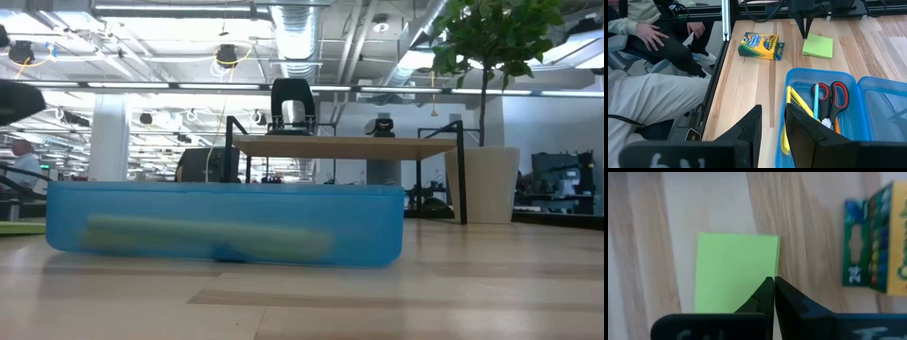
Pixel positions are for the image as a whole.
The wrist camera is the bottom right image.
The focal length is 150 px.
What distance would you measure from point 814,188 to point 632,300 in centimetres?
21.7

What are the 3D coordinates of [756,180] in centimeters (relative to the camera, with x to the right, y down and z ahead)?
(-0.2, -7.1, 13.7)

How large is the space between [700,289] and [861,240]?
0.146 metres

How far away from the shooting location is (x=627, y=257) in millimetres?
165

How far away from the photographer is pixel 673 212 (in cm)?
15.4

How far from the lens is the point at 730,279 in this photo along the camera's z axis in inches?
5.32

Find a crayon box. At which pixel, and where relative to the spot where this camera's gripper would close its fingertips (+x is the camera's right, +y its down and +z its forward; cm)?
[874,242], offset (7.4, -3.0, 0.0)

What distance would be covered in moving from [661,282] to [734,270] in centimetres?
8.5

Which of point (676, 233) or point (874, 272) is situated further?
point (676, 233)

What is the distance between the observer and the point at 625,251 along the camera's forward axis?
0.542 ft

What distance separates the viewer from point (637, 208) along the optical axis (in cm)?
16.2

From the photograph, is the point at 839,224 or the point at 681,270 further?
the point at 681,270

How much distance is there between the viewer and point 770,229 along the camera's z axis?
13.6 cm

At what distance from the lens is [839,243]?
12.5 centimetres

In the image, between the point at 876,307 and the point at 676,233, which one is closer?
the point at 876,307

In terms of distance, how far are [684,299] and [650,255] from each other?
61 mm

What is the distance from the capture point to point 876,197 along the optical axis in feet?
0.355

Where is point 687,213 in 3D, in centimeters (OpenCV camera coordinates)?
(-7.2, -4.4, 15.1)
